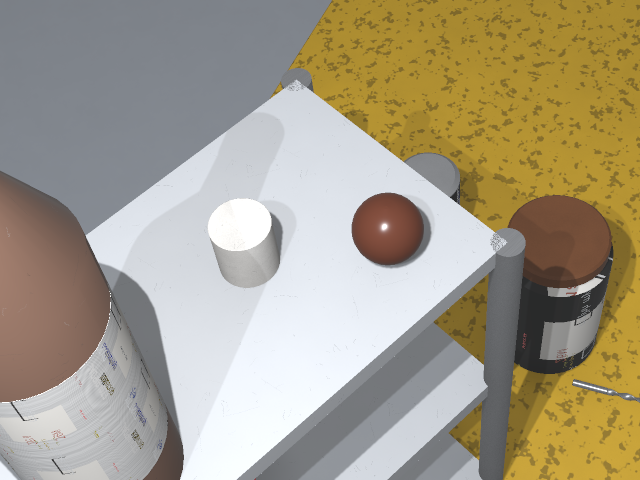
> Which object, the cylinder at [244, 242] or pixel [452, 425], has more distance to the camera?
Pixel [452, 425].
> Which object, the ball at [387, 228] or the jar at [560, 282], has more distance to the camera?
The jar.
> Which object, pixel [262, 231] or pixel [220, 128], has more distance to the camera?
Pixel [220, 128].
> Which object, pixel [125, 338] or pixel [261, 475], has more distance to the camera?
Pixel [261, 475].
> Which object, pixel [530, 166] or pixel [69, 405], has more distance to the camera?
Pixel [530, 166].
> What distance is there between the jar at [560, 282] and pixel [261, 475]?
Roughly 26.8 cm.
